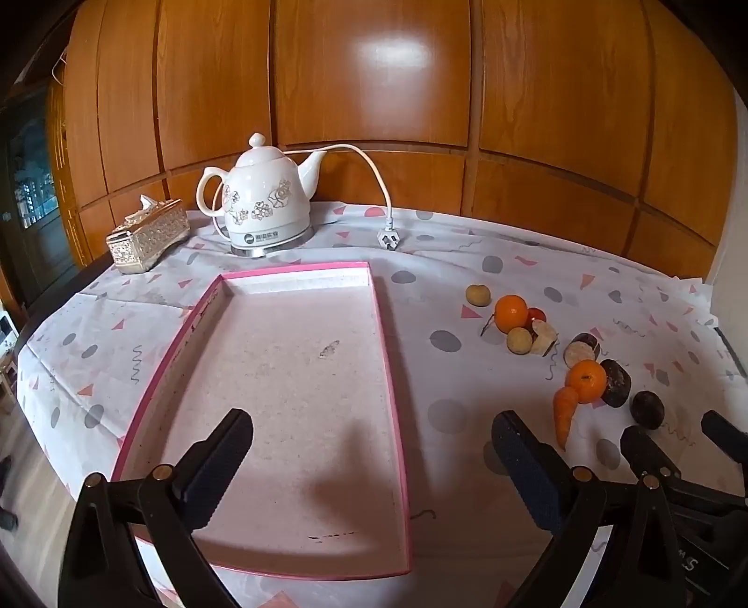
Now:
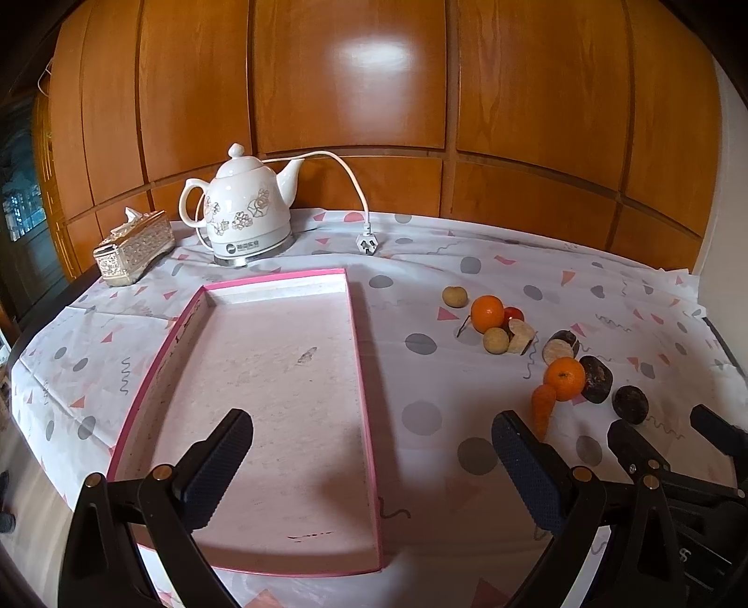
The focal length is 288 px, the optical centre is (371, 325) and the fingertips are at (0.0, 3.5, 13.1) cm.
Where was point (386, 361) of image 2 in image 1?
[410, 357]
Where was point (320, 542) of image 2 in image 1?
[341, 543]
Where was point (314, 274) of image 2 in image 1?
[336, 267]
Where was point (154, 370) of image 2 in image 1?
[168, 359]
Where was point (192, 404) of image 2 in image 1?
[207, 395]
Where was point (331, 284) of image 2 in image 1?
[353, 277]
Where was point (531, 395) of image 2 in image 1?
[553, 396]
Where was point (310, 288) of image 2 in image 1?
[332, 281]
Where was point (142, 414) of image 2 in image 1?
[154, 405]
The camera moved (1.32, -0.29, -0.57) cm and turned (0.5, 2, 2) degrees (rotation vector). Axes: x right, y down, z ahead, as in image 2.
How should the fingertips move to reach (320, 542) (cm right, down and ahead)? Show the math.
Same point in image 1: (341, 543)
Lens distortion: too large to triangulate
Depth ≈ 13.1 cm
Right of the camera ≈ -3.0 cm
Down from the camera ≈ 12.7 cm
Offset = (right, down, depth) - fingertips = (-3.0, 12.7, 13.1) - (0.0, 3.5, 13.1) = (-3.0, 9.2, 0.0) cm
Would closing now pinch that exact spot? no
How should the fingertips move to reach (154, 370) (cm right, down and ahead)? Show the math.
Same point in image 1: (168, 359)
Lens distortion: too large to triangulate
Depth ≈ 20.5 cm
Right of the camera ≈ -19.7 cm
Down from the camera ≈ 4.0 cm
Offset = (right, down, depth) - fingertips = (-19.7, 4.0, 20.5) - (0.0, 3.5, 13.1) = (-19.7, 0.5, 7.4) cm
Would closing now pinch that exact spot? no
